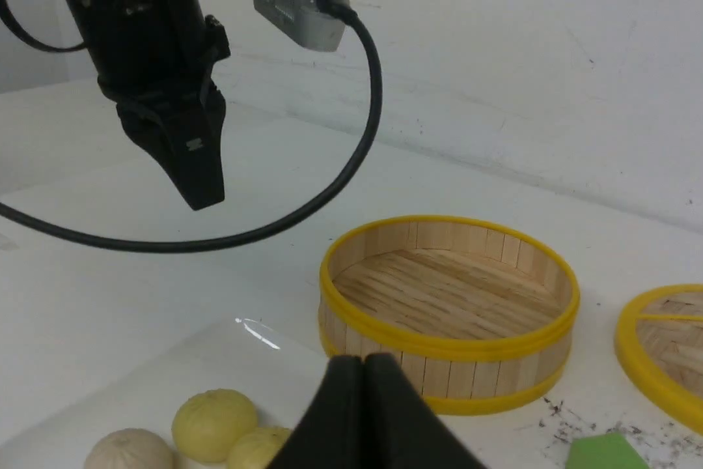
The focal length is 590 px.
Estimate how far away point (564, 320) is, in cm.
45.2
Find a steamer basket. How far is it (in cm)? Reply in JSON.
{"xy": [451, 294], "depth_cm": 55.2}
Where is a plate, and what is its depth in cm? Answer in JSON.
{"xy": [239, 357], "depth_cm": 49.1}
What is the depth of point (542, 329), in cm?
43.8
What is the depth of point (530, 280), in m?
0.573
